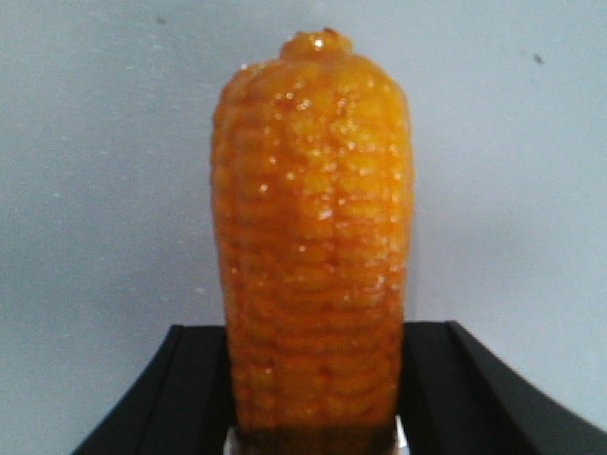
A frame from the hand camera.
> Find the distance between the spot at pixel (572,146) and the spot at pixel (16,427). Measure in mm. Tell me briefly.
Going straight from the spot at pixel (572,146) to the spot at pixel (16,427) covers 175 mm.
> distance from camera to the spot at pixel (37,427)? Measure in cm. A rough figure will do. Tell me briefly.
Along the camera's viewing axis, the spot at pixel (37,427) is 15 cm out.
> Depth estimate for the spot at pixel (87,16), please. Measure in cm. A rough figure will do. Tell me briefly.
From where the picture was taken, the spot at pixel (87,16) is about 14 cm away.
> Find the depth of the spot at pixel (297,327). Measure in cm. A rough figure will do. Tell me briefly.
The spot at pixel (297,327) lies at roughly 9 cm from the camera.
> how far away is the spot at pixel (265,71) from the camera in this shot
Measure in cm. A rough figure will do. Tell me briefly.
Along the camera's viewing axis, the spot at pixel (265,71) is 9 cm out.
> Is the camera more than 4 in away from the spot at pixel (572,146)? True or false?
True.
